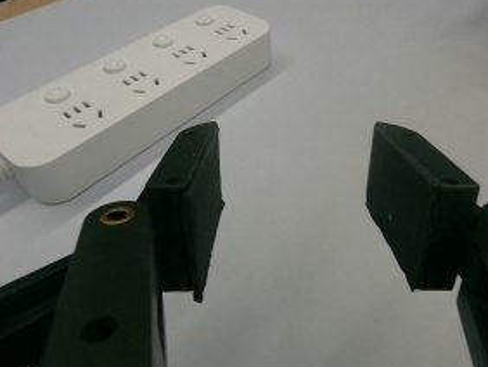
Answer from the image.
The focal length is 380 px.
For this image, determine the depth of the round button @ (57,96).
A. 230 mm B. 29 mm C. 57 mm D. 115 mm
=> A. 230 mm
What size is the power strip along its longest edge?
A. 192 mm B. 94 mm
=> A. 192 mm
